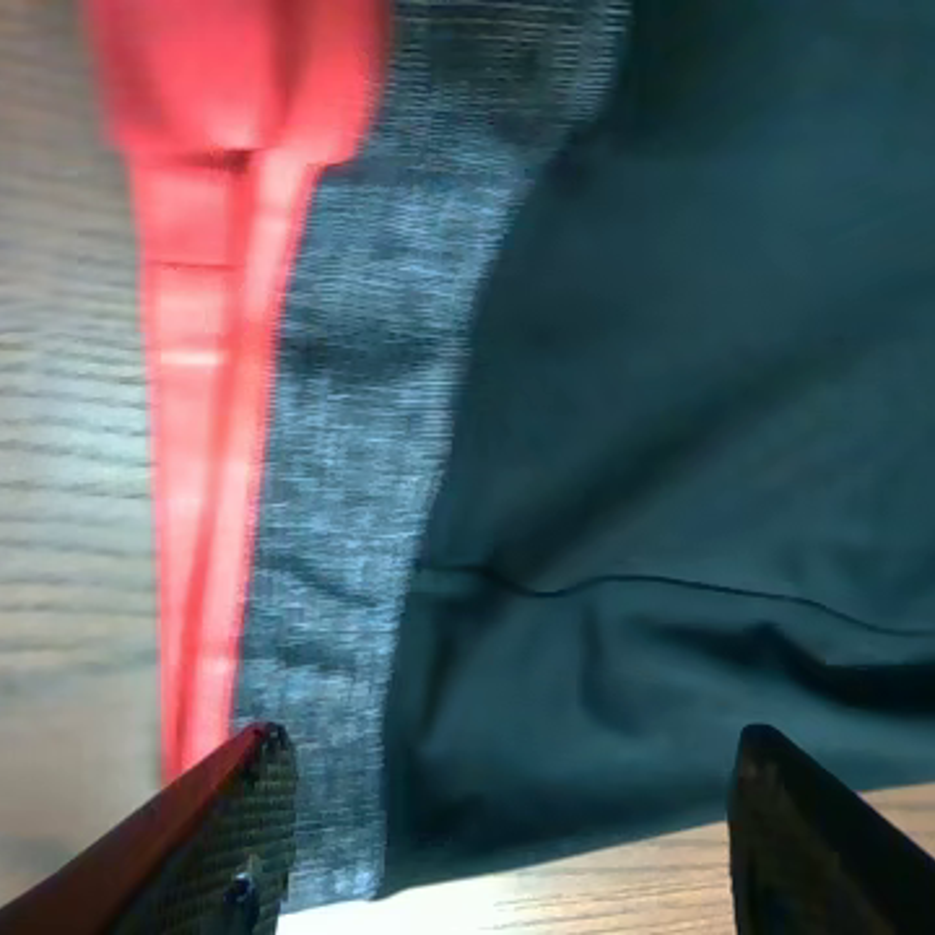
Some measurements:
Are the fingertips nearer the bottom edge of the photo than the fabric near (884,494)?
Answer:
Yes
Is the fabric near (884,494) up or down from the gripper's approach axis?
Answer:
Down
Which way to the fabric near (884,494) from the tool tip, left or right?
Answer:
Right
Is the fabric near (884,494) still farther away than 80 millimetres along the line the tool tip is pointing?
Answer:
Yes
